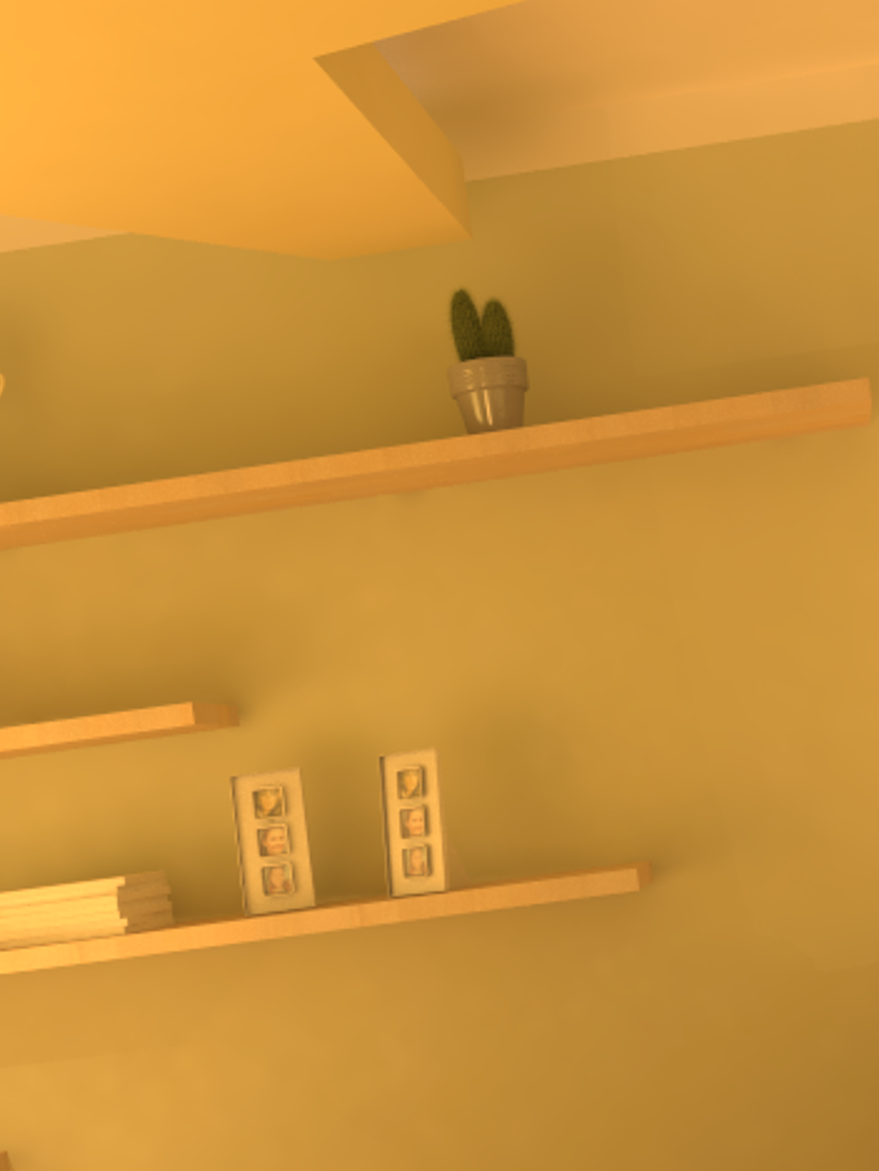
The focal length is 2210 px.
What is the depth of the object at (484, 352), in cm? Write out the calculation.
Opposite edges: (489, 301), (487, 432)
True size ≈ 23.9 cm
Size in the image = √((489 − 487)² + (432 − 301)²) = 131 px
Depth = focal length × true size / size in the image = 2210 × 23.9 / 131 = 403.2 cm
